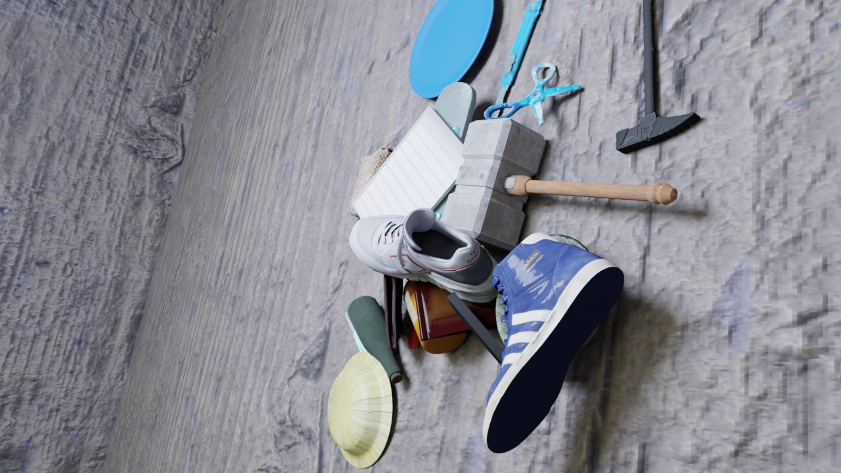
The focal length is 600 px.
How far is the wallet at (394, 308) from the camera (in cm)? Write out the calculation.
Edges: (393, 277), (393, 349)
Actual span across the view ~ 11.1 cm
Span in pixels = 349 - 277 = 72 px
Depth = focal length * actual span / span in pixels = 600 * 11.1 / 72 = 92.5 cm
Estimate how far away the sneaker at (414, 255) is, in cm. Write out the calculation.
Edges: (350, 231), (493, 276)
Actual span across the view ~ 19.7 cm
Span in pixels = sqrt((493 - 350)**2 + (276 - 231)**2) = 150 px
Depth = focal length * actual span / span in pixels = 600 * 19.7 / 150 = 78.8 cm
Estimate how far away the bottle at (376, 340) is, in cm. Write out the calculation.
Edges: (360, 296), (392, 383)
Actual span across the view ~ 14.9 cm
Span in pixels = sqrt((392 - 360)**2 + (383 - 296)**2) = 93 px
Depth = focal length * actual span / span in pixels = 600 * 14.9 / 93 = 96.1 cm
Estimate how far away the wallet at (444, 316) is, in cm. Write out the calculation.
Edges: (405, 304), (495, 300)
Actual span across the view ~ 12.0 cm
Span in pixels = sqrt((495 - 405)**2 + (304 - 300)**2) = 90 px
Depth = focal length * actual span / span in pixels = 600 * 12.0 / 90 = 80.0 cm
